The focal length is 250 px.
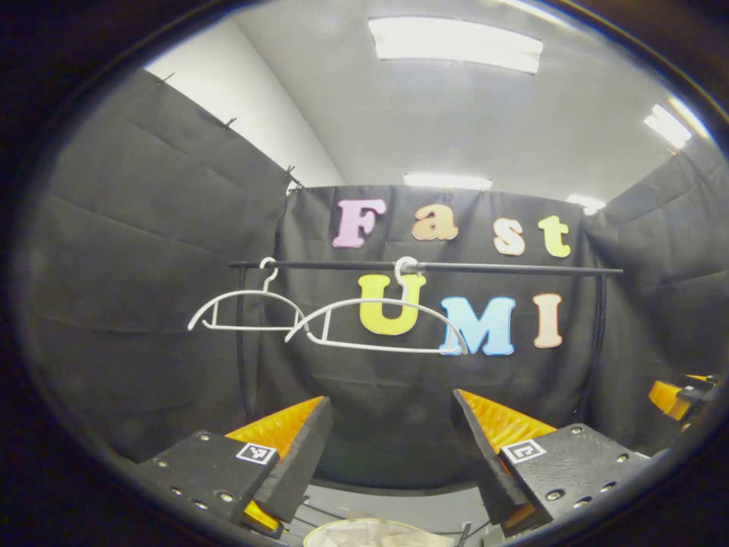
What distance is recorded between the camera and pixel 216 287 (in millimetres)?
976

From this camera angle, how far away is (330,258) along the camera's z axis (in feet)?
4.356

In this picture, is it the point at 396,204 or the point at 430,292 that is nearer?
the point at 430,292

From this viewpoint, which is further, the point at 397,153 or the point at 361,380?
the point at 397,153

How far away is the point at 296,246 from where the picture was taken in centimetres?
138.9

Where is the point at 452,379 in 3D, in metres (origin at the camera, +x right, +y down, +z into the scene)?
(0.395, 0.555, 0.960)

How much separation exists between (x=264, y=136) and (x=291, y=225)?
99.0 centimetres

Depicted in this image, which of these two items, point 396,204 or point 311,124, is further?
point 311,124

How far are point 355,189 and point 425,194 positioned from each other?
1.458 ft

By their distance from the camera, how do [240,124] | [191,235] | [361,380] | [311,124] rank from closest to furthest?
1. [191,235]
2. [361,380]
3. [240,124]
4. [311,124]

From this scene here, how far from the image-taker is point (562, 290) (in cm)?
96.2

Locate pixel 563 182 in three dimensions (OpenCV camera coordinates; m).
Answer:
(2.647, -1.446, 2.236)

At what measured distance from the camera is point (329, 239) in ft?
4.502

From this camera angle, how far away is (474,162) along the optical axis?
252.1cm

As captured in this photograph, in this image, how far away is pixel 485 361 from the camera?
3.143ft

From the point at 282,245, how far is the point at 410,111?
204.0 centimetres

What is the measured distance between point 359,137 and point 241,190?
6.569 ft

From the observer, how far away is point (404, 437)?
2.925 ft

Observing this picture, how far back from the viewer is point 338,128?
2378 mm

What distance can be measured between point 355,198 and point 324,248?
401 mm

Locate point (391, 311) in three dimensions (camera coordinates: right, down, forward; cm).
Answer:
(12.7, 20.4, 113.8)

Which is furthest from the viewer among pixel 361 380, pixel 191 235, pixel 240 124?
pixel 240 124

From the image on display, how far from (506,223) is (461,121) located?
1.694 meters
